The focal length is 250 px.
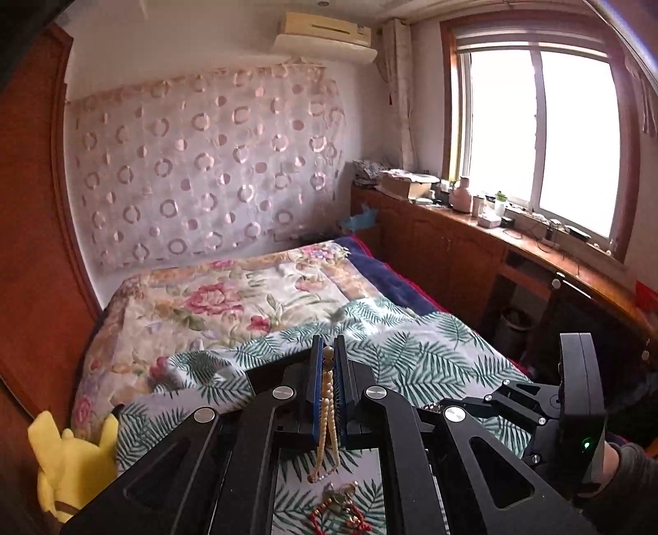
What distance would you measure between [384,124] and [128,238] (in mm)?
2457

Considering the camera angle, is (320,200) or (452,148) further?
(320,200)

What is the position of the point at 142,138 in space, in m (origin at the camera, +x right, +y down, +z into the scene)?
(-1.368, -1.039, 1.255)

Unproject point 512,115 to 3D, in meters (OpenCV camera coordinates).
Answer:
(1.312, -1.177, 1.152)

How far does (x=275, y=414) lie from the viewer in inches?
2.71

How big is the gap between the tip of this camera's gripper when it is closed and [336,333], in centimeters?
70.9

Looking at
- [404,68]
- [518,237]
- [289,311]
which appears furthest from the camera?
[404,68]

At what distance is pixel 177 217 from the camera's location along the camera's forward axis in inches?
65.92

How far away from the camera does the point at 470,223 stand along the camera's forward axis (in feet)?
4.28

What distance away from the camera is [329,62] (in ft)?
5.19

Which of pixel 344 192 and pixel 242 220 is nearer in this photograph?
pixel 242 220

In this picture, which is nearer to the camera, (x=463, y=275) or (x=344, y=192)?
(x=463, y=275)

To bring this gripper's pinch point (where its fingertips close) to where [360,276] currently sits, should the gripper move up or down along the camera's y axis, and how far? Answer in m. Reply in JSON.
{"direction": "up", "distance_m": 0.054}

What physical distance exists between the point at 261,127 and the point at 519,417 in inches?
83.03

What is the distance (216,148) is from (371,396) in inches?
79.42

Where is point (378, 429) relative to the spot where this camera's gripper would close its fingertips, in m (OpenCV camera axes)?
(0.016, 0.012, -0.062)

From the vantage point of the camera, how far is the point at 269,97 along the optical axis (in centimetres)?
155.8

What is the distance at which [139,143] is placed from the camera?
4.145ft

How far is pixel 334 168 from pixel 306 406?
2.25 meters

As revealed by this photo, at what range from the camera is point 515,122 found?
3.794 ft

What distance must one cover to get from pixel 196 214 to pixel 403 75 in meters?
2.08

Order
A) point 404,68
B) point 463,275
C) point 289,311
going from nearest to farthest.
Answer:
point 289,311
point 463,275
point 404,68

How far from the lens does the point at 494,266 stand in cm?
118.2

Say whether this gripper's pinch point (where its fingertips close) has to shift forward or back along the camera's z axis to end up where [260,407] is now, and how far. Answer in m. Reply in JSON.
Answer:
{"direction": "back", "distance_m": 0.061}

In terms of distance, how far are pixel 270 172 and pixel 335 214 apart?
2.351 ft

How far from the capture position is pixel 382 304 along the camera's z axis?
1.02 m

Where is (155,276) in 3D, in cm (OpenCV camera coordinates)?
(-93.0, -1.9, 113.3)
